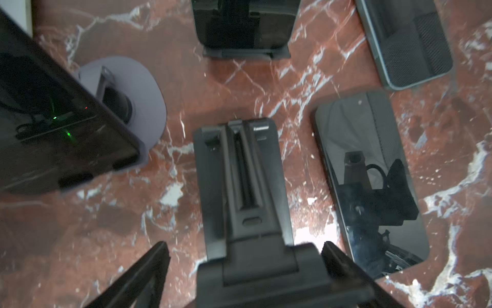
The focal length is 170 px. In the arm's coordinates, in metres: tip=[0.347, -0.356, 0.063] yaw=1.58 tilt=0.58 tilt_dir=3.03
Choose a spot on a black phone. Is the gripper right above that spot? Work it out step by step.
Black phone: pixel (369, 174)
Going straight down, the gripper lands at: (243, 253)
Gap right in the image ≈ 0.114 m
Gap up in the image ≈ 0.039 m
Image right, in the arm's axes = (cos(yaw), sin(yaw)) = (cos(1.58), sin(1.58)) = (-0.009, 1.000)
Image up, in the arm's axes = (-sin(yaw), cos(yaw)) = (-1.000, -0.009)
Move = gap right × image right + gap up × image up = 0.114 × (-0.009, 1.000) + 0.039 × (-1.000, -0.009) = (-0.040, 0.114) m
New position = tip + move = (0.347, -0.356) + (-0.040, 0.114) = (0.307, -0.242) m
Length of the move = √((-0.040)² + 0.114²) = 0.121 m
Lined up (within 0.02 m)? 0.121 ≥ 0.02, so no
